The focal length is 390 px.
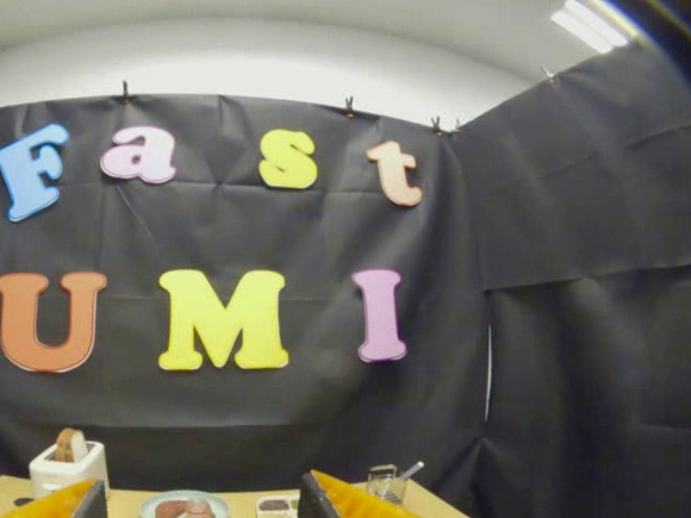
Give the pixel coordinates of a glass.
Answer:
(384,482)

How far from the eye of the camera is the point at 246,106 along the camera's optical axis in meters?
1.221

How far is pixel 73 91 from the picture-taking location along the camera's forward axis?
1.089 metres

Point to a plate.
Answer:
[185,512]

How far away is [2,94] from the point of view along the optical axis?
3.256 ft

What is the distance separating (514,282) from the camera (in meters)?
1.231

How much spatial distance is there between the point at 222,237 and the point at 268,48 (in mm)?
1138

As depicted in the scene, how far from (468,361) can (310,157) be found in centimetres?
89.8

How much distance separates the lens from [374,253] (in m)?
1.210

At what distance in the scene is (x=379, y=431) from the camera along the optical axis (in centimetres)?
104.5

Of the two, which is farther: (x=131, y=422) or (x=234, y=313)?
(x=234, y=313)

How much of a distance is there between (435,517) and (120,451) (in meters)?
0.796

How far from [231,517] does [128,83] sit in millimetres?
1582

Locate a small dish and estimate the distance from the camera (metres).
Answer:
[278, 510], 0.671 metres

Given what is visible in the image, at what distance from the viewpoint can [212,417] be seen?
2.812ft

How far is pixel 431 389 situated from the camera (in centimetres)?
115.7

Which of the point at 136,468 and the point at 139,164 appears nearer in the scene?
the point at 136,468

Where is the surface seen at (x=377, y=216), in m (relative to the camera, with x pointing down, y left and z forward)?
(-0.157, -0.107, 1.255)

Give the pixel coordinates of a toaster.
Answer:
(68,467)

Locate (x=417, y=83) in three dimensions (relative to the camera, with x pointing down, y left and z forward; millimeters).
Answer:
(-976, -438, 1720)
